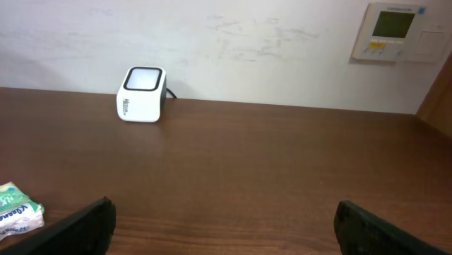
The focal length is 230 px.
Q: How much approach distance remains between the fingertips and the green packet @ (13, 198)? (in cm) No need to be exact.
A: around 13 cm
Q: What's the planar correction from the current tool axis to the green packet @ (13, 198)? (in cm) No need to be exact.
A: left 24 cm, down 11 cm
